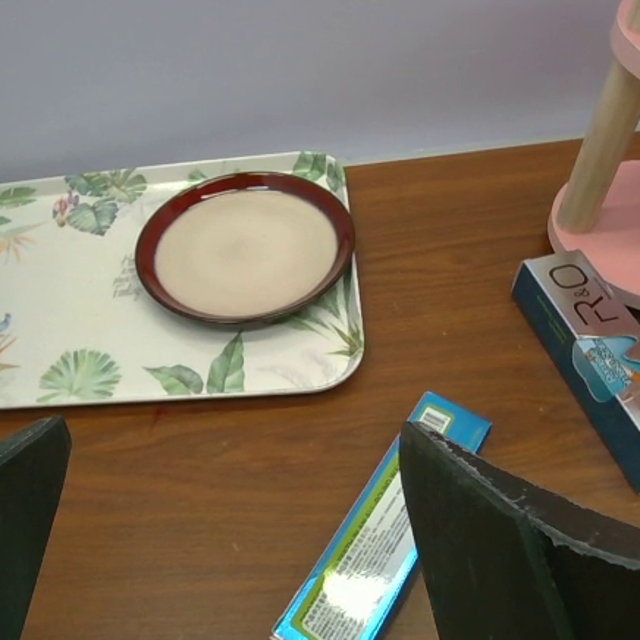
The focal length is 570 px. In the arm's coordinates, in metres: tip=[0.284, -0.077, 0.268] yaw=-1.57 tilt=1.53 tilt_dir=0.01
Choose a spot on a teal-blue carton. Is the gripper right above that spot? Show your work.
Teal-blue carton: at (331, 626)
Spot straight below the gripper: (299, 633)
Offset right in the image ~ 0.017 m
Offset up in the image ~ 0.003 m
Image right, in the arm's axes = (cos(yaw), sin(yaw)) = (cos(-1.57), sin(-1.57)) = (0.001, -1.000)
Image up, in the arm's axes = (-sin(yaw), cos(yaw)) = (1.000, 0.001)
Move = offset right * image right + offset up * image up = 0.017 * (0.001, -1.000) + 0.003 * (1.000, 0.001) = (0.003, -0.017) m
Goal = tip + move = (0.284, -0.077) + (0.003, -0.017) = (0.287, -0.094) m
Distance to move = sqrt(0.003**2 + (-0.017)**2) = 0.017 m
Lined up (within 0.02 m)? 0.017 < 0.02, so yes
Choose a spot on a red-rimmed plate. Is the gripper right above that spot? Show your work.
Red-rimmed plate: at (245, 247)
Spot straight below the gripper: (299, 633)
Offset right in the image ~ -0.037 m
Offset up in the image ~ 0.337 m
Image right, in the arm's axes = (cos(yaw), sin(yaw)) = (cos(-1.57), sin(-1.57)) = (0.001, -1.000)
Image up, in the arm's axes = (-sin(yaw), cos(yaw)) = (1.000, 0.001)
Move = offset right * image right + offset up * image up = -0.037 * (0.001, -1.000) + 0.337 * (1.000, 0.001) = (0.337, 0.037) m
Goal = tip + move = (0.284, -0.077) + (0.337, 0.037) = (0.621, -0.040) m
Distance to move = sqrt(0.337**2 + 0.037**2) = 0.339 m
Lined up (within 0.02 m)? 0.339 >= 0.02, so no
